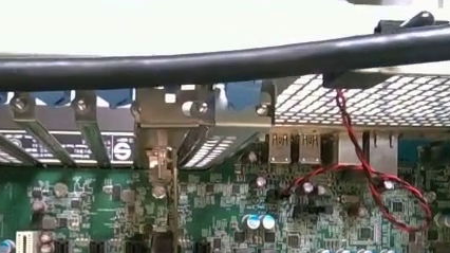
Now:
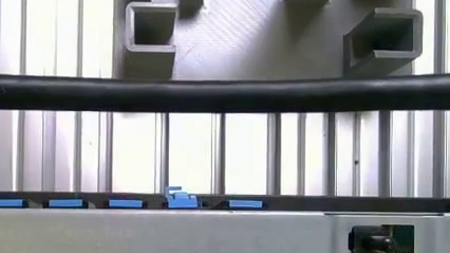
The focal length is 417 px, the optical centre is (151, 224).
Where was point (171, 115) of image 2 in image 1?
hidden
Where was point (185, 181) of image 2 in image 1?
hidden
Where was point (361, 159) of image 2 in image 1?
hidden
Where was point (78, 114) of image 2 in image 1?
hidden
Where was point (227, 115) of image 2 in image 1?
hidden
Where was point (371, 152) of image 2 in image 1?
hidden
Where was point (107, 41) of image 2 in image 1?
out of view
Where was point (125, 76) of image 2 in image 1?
out of view
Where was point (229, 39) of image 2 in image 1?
out of view
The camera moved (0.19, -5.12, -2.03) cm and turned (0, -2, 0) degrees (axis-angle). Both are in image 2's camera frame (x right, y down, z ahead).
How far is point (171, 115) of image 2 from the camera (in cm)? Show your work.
In image 1: hidden, so can't triangulate
Estimated depth ≈ 28.9 cm
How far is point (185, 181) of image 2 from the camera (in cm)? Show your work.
In image 1: hidden, so can't triangulate
Estimated depth ≈ 29.0 cm
